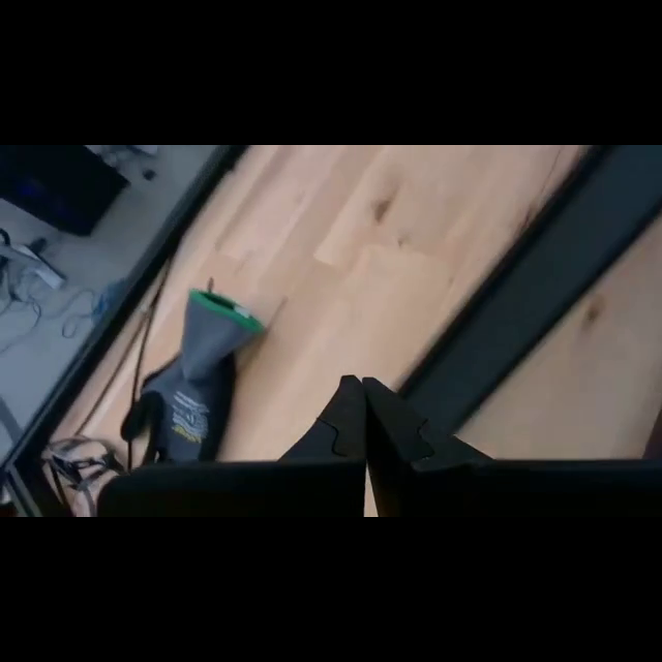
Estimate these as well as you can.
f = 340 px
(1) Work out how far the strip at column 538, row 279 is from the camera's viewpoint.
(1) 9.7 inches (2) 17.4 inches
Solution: (1)
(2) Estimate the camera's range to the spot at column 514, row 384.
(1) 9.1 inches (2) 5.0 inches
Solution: (1)
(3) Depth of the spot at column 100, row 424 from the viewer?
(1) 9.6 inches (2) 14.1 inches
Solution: (2)
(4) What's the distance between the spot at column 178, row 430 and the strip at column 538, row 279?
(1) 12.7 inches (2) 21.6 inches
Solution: (1)
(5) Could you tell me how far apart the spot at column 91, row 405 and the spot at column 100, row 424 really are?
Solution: 1.2 inches
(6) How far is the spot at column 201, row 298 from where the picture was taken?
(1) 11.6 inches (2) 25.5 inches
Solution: (1)
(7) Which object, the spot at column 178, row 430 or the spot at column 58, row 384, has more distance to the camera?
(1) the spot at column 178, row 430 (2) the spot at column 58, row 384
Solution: (2)
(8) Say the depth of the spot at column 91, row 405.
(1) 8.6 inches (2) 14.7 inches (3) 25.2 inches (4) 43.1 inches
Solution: (2)
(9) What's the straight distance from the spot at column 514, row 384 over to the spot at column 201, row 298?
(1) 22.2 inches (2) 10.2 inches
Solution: (2)
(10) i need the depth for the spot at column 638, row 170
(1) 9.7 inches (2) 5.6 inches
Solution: (1)
